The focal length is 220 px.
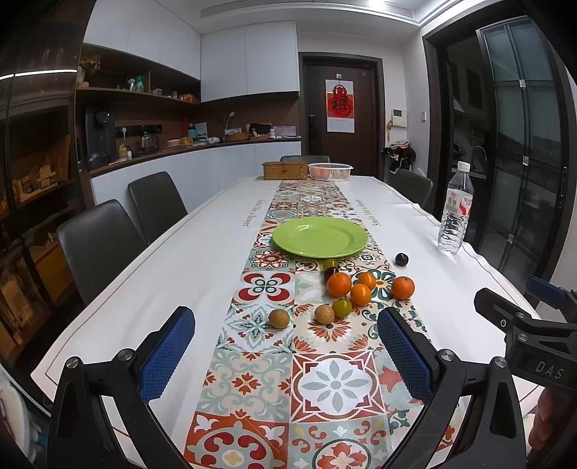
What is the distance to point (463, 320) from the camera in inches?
9.92

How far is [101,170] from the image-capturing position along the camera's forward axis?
2.366 ft

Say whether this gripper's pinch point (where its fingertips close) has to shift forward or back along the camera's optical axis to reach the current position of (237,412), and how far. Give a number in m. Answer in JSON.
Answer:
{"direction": "forward", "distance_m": 0.045}

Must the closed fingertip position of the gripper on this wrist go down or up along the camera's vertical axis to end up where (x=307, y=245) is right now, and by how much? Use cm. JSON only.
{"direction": "up", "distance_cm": 3.3}

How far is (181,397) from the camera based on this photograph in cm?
18.4

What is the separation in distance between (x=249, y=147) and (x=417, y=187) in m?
1.706

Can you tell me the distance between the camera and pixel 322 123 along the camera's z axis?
7.564 feet

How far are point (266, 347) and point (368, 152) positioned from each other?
2.685 metres

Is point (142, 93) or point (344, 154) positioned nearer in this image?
point (142, 93)

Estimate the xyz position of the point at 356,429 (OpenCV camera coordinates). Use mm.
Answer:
(68, 178, 151)

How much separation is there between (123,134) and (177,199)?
30.52 inches

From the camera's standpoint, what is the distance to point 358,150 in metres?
2.404

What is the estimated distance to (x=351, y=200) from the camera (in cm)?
82.7

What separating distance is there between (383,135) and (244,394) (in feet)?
8.737

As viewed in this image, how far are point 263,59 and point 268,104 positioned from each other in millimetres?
546

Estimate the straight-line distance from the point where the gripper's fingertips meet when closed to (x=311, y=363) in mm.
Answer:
148

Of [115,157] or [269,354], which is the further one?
[115,157]

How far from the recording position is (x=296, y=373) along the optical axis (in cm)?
22.0

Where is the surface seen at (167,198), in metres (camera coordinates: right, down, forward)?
(-0.697, -0.274, 1.153)

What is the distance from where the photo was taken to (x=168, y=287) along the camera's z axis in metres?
0.368

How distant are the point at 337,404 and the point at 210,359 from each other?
0.157 metres

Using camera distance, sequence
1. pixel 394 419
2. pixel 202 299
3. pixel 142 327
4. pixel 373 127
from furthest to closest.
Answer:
1. pixel 373 127
2. pixel 202 299
3. pixel 142 327
4. pixel 394 419

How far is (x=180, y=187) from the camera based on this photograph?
1.454 m

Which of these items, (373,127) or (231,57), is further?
(373,127)

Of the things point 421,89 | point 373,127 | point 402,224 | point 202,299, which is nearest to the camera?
point 202,299

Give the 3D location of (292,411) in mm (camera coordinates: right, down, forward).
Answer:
(6, 167, 177)

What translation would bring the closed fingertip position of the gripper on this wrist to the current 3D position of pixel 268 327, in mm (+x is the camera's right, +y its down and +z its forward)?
(-23, 77, 159)
